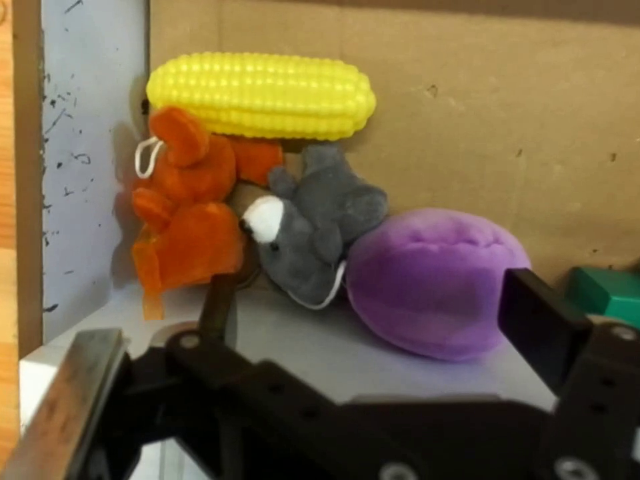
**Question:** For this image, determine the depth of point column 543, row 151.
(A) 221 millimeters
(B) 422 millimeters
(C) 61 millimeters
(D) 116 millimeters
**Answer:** A

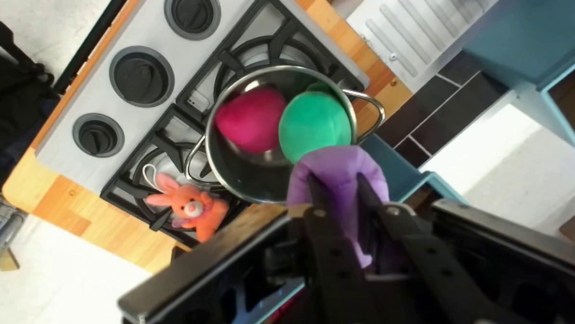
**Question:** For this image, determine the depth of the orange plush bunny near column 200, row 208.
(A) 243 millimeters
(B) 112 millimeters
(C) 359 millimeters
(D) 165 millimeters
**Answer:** C

